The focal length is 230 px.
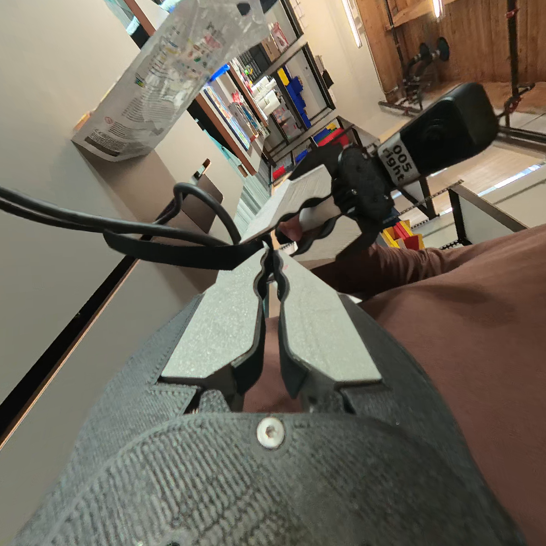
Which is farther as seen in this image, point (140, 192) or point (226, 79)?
point (226, 79)

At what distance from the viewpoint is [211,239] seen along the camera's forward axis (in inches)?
6.09

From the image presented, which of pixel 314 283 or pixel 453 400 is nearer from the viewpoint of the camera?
pixel 314 283

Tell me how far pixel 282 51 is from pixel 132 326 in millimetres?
5796

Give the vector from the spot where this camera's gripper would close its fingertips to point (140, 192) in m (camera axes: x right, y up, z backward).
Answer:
(-0.263, 0.144, -0.304)

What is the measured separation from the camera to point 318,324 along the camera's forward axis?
81mm

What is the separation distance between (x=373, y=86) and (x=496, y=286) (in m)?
6.51

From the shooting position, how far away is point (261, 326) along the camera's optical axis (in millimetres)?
87

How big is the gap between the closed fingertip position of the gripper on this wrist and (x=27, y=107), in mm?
466

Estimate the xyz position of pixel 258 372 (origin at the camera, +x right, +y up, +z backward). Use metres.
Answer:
(-0.005, -0.034, -0.078)

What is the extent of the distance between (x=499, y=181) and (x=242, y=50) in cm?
292.1

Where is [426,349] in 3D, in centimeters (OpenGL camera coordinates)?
(14.6, -7.2, -21.7)

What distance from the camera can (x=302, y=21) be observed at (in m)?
4.18

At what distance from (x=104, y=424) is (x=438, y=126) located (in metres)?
0.23

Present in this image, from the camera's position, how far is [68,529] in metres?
0.04

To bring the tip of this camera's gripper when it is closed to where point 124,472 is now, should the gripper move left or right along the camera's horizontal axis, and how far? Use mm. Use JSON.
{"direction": "left", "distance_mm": 28}

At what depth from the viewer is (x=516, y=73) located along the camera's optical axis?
230.4 cm

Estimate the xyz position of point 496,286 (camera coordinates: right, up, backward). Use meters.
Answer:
(0.227, -0.013, -0.233)

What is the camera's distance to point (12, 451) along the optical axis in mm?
193

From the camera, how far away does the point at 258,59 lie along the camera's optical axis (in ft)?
13.81

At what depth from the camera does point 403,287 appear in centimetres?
32.0

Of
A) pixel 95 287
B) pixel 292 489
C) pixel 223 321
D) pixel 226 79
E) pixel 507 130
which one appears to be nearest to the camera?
pixel 292 489

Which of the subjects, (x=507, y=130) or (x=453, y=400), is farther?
(x=507, y=130)

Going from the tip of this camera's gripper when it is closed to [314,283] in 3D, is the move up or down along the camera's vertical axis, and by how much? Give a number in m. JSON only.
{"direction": "down", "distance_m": 0.020}

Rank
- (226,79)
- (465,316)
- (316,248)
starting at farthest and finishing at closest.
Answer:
(226,79) → (465,316) → (316,248)

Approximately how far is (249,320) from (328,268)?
0.957 feet

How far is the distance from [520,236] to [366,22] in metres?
6.29
